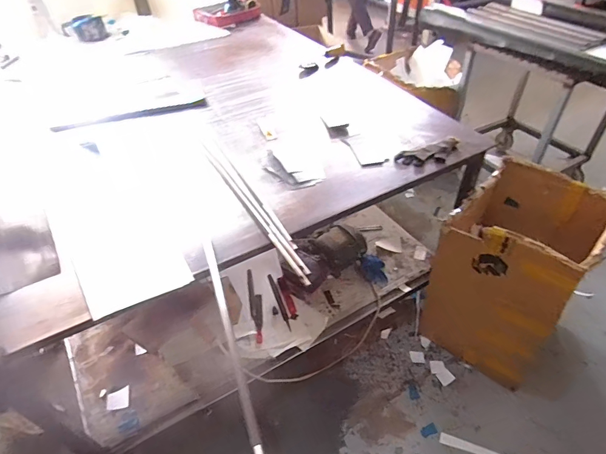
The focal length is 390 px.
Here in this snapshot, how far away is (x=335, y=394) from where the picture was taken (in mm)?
1429

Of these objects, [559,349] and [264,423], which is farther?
[559,349]

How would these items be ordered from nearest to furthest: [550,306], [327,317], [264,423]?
1. [550,306]
2. [264,423]
3. [327,317]

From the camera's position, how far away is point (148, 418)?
127.2 cm

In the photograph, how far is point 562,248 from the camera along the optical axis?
1.50 m

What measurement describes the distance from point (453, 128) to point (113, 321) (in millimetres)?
1443

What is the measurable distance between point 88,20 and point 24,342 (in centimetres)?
186.5

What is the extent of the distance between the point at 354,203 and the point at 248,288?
72.4 centimetres

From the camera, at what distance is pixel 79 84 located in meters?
1.98

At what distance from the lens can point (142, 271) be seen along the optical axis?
91.0 centimetres

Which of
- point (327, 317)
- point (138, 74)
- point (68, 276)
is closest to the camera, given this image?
point (68, 276)

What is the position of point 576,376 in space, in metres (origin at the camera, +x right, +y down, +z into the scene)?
(1.103, 0.605, 1.489)

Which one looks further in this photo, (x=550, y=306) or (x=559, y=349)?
(x=559, y=349)

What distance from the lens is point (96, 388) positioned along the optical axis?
1326 millimetres

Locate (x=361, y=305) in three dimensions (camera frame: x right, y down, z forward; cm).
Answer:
(24.6, 33.1, 160.7)

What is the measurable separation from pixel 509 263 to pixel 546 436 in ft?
2.26

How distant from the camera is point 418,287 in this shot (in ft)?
5.38

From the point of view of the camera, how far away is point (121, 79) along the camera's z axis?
208.4 centimetres

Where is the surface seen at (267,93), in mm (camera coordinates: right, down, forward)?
(-129, -509, 1568)

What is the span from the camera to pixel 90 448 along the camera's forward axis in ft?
3.57

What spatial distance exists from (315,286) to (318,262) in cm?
10.0

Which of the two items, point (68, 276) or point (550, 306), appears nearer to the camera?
point (68, 276)

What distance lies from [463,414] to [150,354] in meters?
1.13
